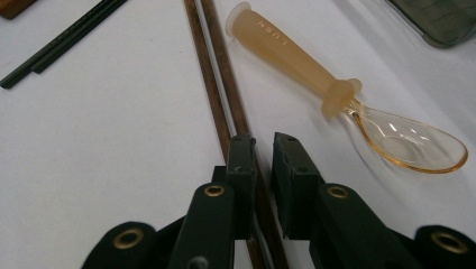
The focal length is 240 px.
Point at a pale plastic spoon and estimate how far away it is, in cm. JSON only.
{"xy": [420, 148], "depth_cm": 11.5}
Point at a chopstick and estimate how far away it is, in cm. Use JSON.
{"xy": [49, 53], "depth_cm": 14.8}
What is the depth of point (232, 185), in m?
0.07
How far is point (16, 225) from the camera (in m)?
0.11
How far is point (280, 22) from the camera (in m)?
0.15
